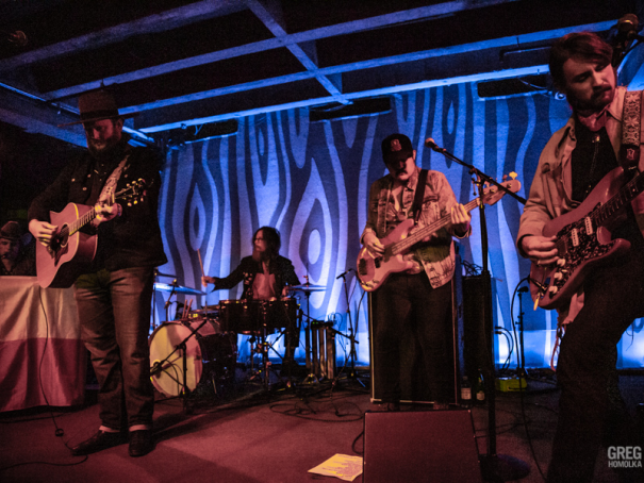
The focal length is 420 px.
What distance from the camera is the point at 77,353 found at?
13.6ft

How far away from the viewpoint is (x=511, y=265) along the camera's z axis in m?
6.22

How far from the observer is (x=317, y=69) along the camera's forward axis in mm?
5768

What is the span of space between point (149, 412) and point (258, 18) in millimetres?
4379

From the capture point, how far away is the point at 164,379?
4.75 m

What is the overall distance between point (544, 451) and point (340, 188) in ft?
17.0

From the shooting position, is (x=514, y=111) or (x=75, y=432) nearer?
(x=75, y=432)

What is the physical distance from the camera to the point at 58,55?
596 cm

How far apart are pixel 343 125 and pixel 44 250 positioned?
205 inches

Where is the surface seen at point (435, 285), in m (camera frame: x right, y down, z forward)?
(0.81, 0.31, 2.99)

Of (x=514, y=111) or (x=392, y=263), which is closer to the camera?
(x=392, y=263)

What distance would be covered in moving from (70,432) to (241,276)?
3244mm

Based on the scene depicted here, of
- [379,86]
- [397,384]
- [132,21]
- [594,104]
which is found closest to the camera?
[594,104]

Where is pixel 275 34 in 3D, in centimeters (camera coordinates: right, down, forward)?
(-55, -244, 501)

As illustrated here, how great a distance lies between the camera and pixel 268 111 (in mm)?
7102

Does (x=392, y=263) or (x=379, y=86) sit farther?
(x=379, y=86)

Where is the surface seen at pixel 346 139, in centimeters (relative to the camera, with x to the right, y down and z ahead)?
(42, -174, 722)

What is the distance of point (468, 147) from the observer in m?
6.56

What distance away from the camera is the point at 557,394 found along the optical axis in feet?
14.5

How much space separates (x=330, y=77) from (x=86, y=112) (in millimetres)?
4015

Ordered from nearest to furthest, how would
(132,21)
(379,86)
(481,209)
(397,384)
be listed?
1. (481,209)
2. (397,384)
3. (132,21)
4. (379,86)

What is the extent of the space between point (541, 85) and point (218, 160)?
5.60m

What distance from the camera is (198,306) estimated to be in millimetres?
7712
